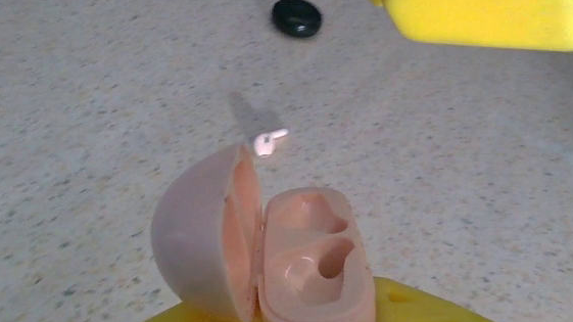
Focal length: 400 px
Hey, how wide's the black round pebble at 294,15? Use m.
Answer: I'd put it at 0.05 m.
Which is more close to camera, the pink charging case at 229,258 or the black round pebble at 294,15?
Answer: That's the pink charging case.
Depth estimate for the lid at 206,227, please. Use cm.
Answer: Roughly 6 cm from the viewpoint.
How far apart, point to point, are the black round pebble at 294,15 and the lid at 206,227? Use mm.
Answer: I get 333 mm.
